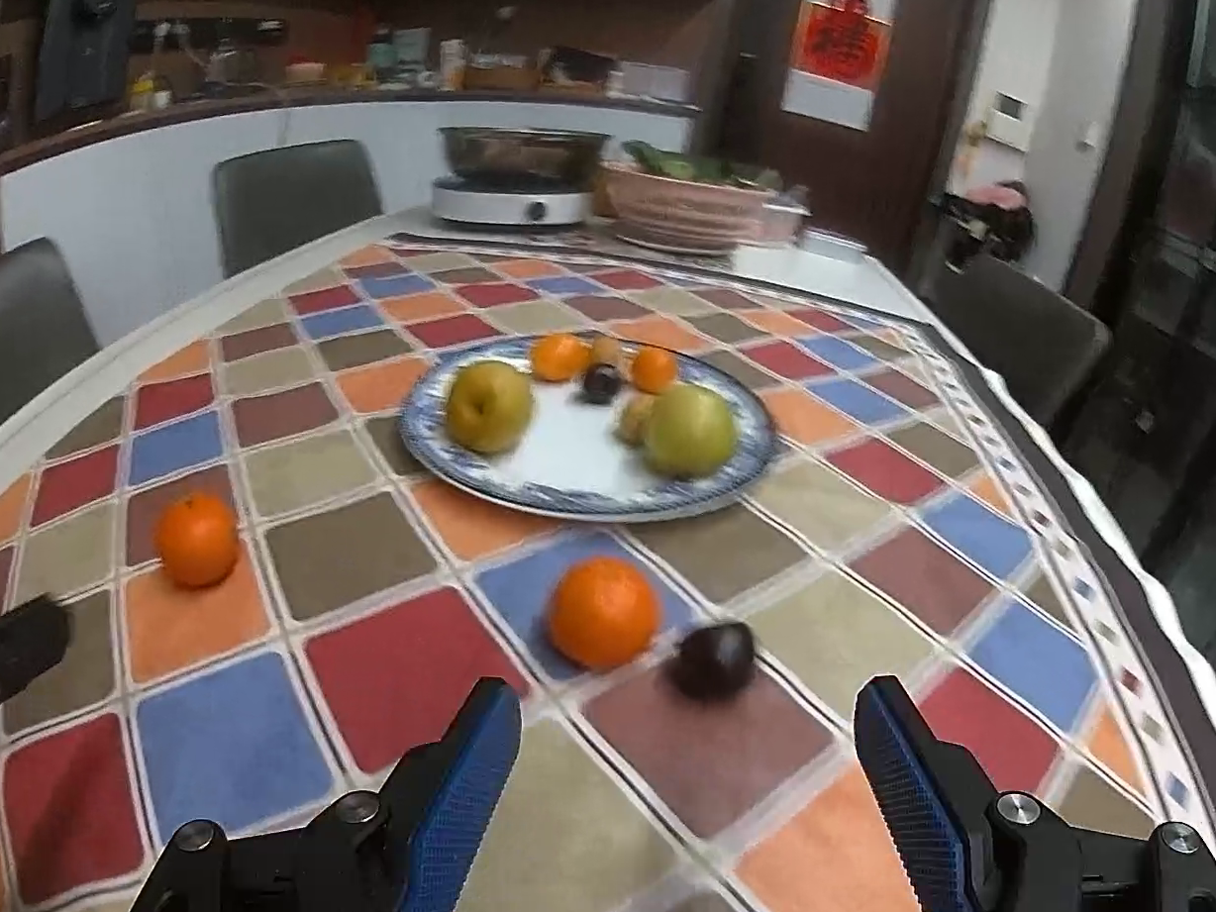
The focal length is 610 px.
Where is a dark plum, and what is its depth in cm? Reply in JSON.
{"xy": [715, 659], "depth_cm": 20.2}
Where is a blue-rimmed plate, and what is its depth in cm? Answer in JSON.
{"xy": [730, 484], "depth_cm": 29.7}
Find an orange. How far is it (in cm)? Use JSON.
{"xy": [197, 539], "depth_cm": 18.4}
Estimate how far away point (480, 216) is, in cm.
70.7
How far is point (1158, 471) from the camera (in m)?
1.25
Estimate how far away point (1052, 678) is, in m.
0.25
